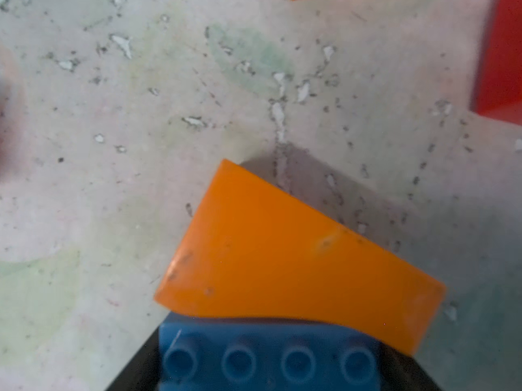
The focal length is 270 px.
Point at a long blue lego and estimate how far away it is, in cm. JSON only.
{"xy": [232, 363], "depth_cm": 6.7}
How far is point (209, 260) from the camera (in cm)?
6.8
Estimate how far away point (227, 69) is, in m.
0.100
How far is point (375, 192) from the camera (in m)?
0.099
